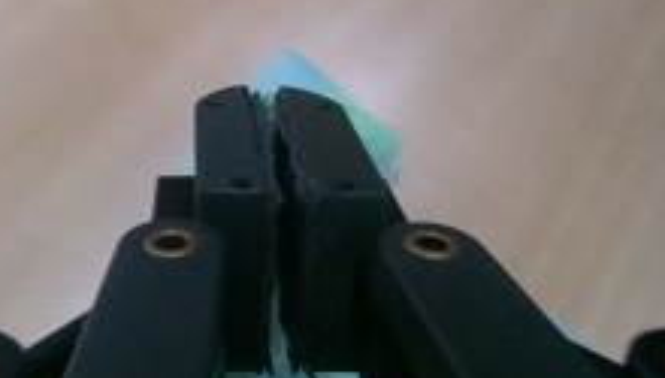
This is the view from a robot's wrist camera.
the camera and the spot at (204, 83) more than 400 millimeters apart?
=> No
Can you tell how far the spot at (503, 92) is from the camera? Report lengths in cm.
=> Around 24.9 centimeters
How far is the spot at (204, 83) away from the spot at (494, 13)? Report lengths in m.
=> Around 0.117 meters
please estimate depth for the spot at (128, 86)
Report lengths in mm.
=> Around 225 millimeters
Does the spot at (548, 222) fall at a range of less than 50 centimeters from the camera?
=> Yes
